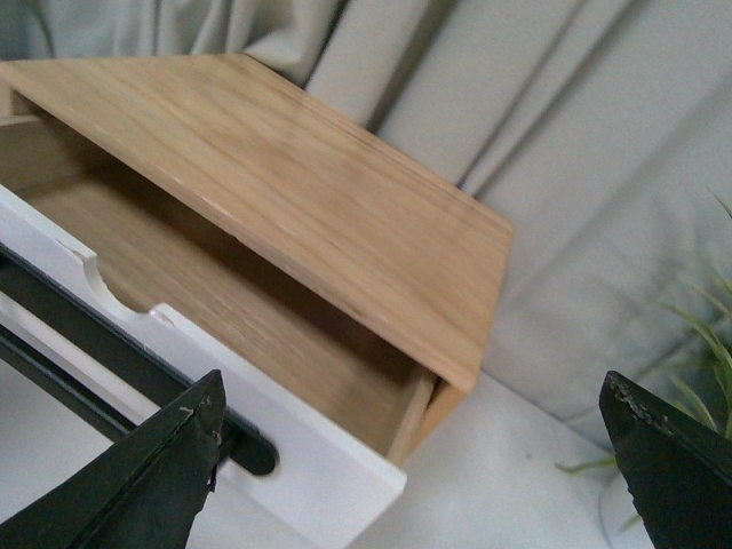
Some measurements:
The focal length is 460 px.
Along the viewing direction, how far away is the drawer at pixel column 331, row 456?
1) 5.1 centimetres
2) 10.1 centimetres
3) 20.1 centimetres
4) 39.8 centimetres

3) 20.1 centimetres

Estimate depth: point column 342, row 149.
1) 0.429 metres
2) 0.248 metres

1) 0.429 metres

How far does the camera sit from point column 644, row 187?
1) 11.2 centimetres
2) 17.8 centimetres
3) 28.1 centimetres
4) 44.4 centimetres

4) 44.4 centimetres

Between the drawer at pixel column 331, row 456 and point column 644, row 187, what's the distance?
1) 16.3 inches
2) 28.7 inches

1) 16.3 inches

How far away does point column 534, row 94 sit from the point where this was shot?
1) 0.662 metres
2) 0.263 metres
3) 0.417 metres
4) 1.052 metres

3) 0.417 metres

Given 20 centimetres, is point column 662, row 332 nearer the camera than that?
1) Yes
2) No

2) No

